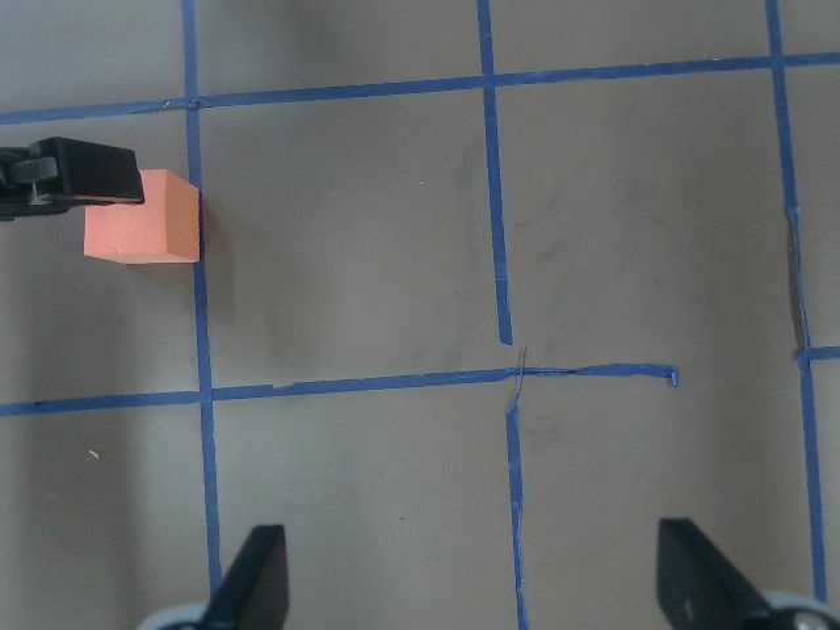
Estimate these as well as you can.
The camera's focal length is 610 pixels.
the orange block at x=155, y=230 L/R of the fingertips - left
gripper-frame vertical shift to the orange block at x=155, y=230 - up 9.1cm
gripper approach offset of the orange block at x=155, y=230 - 28.2cm
